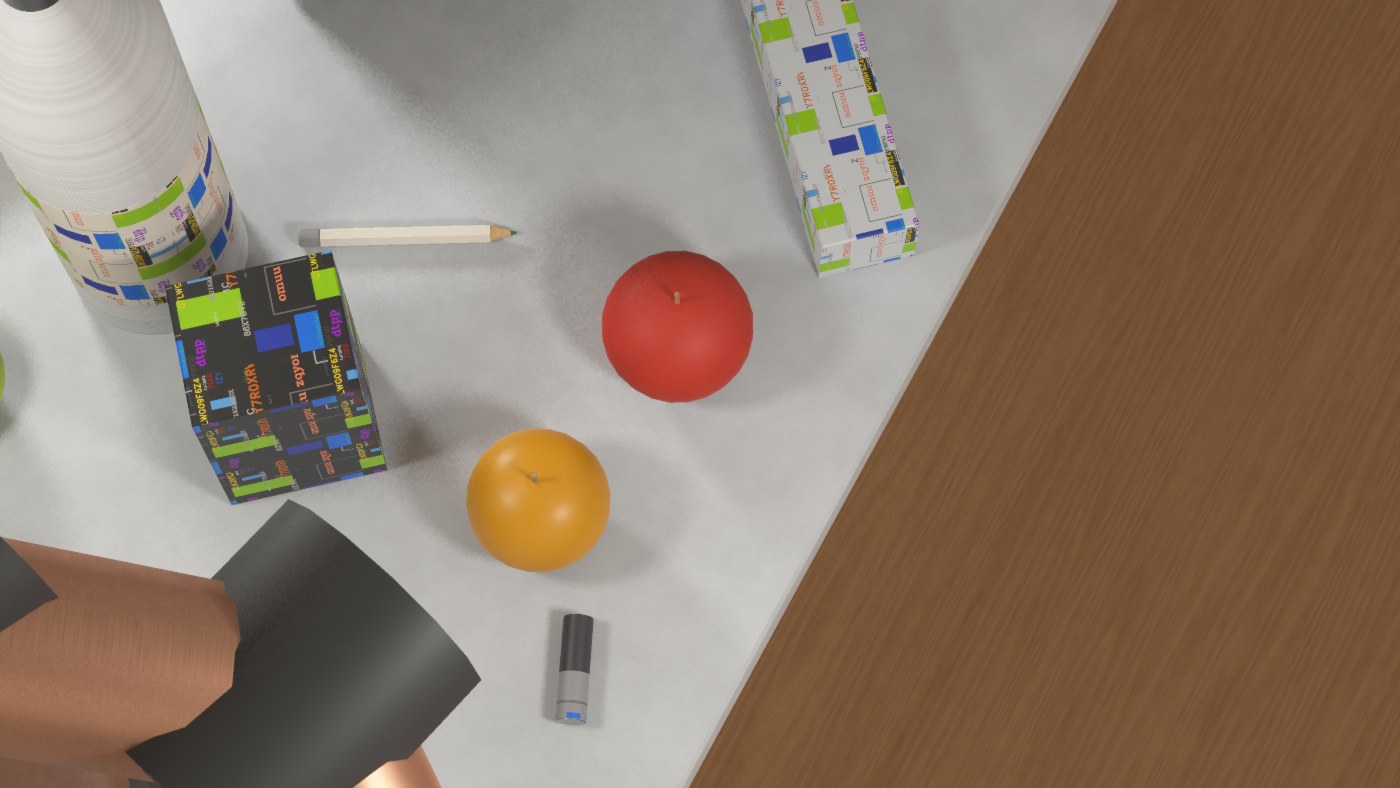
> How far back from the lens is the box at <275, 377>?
Depth: 1.33 m.
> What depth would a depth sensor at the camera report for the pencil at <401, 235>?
I'd say 1.47 m.
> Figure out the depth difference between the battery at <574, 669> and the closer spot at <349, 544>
Looks like 0.35 m.
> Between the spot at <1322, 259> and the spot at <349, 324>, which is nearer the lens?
The nearer one is the spot at <349, 324>.
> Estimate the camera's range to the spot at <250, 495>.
About 1.43 m.
